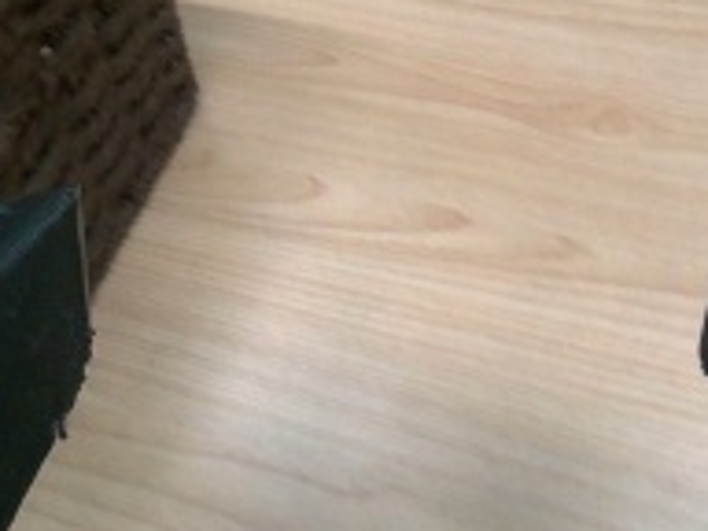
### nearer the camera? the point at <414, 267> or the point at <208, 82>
the point at <414, 267>

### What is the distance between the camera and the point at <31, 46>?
around 19.0 centimeters

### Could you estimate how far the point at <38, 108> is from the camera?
around 20.0 centimeters

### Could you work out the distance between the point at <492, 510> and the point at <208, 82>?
around 18.6 centimeters

